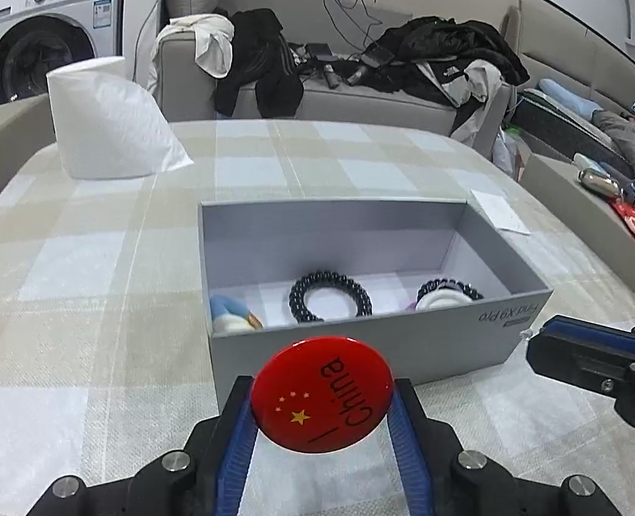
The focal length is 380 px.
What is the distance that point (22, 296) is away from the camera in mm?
204

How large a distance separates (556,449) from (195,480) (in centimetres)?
20.3

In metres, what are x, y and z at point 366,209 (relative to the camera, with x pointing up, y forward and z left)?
(0.029, 0.226, -0.029)

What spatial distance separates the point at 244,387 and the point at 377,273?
0.16 m

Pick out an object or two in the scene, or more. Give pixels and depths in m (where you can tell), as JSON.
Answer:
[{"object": "round red badge", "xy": [316, 422], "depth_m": 0.103}, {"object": "white tissue pack", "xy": [106, 131], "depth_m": 0.323}, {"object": "grey box", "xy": [387, 349]}]

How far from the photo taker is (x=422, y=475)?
2.79 inches

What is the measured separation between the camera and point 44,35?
2.887ft

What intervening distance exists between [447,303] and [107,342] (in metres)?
0.20

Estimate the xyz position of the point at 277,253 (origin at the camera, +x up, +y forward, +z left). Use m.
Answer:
(0.003, 0.233, 0.025)

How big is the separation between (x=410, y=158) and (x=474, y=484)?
469 millimetres

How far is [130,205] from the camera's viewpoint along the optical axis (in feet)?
1.02

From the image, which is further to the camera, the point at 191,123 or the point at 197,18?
the point at 197,18

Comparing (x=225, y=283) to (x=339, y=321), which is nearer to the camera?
(x=339, y=321)

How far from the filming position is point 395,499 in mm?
143

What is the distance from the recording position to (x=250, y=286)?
240mm

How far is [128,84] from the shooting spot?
341mm

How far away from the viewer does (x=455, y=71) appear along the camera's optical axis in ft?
4.29

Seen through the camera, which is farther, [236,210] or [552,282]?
[552,282]
